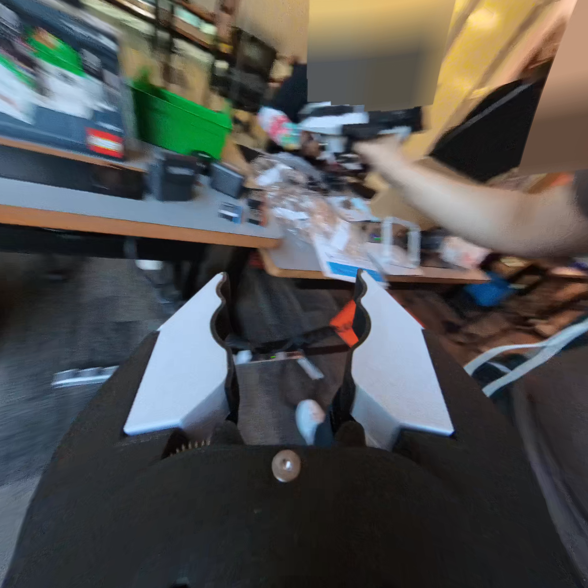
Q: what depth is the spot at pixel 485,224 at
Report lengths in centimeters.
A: 38.0 cm
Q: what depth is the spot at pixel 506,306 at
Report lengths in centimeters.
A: 290.1 cm
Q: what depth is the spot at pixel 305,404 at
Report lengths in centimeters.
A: 107.6 cm
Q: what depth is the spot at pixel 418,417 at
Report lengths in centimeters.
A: 6.2 cm
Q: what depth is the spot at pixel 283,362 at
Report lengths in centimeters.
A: 123.6 cm
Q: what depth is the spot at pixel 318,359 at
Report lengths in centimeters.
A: 133.2 cm
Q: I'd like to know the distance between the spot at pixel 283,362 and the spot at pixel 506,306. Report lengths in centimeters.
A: 305.7 cm
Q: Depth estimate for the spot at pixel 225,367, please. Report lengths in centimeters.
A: 7.6 cm
